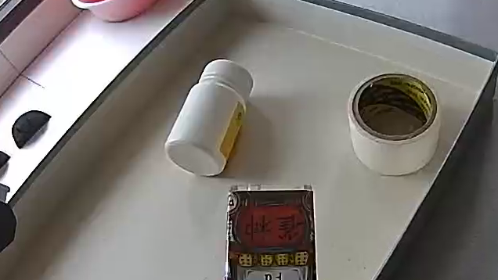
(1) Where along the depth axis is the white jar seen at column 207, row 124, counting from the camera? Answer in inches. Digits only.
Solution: 10
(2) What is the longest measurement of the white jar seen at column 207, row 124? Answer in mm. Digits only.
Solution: 68
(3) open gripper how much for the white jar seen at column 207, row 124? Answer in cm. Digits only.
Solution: 3
